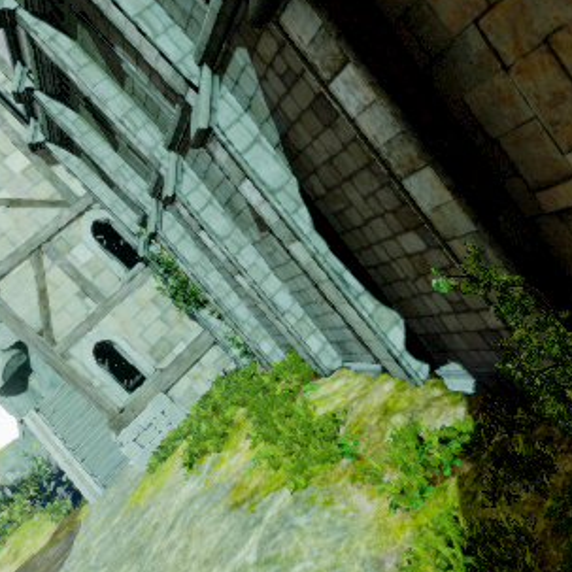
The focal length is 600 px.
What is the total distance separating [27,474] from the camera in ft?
119

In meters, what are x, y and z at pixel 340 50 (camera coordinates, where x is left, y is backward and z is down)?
(-0.49, -5.19, -2.06)

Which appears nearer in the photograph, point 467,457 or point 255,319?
point 467,457

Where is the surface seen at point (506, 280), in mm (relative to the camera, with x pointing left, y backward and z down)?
(-1996, -5255, -56)

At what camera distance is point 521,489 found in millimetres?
5850

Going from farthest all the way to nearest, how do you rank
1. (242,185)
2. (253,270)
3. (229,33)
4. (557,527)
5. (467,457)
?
(253,270), (242,185), (229,33), (467,457), (557,527)

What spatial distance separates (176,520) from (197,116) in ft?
26.6

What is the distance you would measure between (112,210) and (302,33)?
14486mm

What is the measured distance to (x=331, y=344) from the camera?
12471 millimetres

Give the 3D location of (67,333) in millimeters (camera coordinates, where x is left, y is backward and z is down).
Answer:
(6480, -18909, 1391)

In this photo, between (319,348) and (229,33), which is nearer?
(229,33)

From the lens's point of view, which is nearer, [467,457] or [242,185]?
[467,457]

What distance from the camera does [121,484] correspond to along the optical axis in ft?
68.6

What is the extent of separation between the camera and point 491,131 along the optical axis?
5.15 meters

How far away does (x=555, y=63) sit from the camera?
422cm

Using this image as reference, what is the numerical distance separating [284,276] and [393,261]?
420cm

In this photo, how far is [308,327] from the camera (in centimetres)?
1245

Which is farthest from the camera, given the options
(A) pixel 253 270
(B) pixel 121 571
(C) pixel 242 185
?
(B) pixel 121 571

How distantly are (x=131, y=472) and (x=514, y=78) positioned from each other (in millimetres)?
19553

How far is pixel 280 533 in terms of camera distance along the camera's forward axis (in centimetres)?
825

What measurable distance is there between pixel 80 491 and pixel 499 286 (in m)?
21.1

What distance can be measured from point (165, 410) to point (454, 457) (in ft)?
43.8

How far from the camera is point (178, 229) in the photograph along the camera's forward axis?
1563 cm
